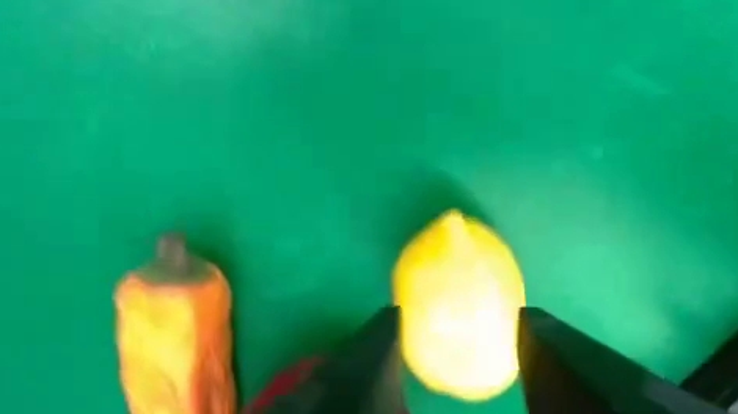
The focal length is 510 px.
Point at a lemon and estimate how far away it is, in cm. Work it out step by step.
Location: (459, 322)
Edges: (459, 212), (459, 399)
Size in the image = 399 − 212 = 187 px
Actual size ≈ 6.4 cm
Distance = focal length × actual size / size in the image = 510 × 6.4 / 187 = 17.5 cm
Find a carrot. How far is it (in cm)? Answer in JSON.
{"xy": [171, 353], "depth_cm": 17.5}
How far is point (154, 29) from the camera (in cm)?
16.9
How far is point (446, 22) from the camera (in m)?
0.172
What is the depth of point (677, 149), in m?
0.193
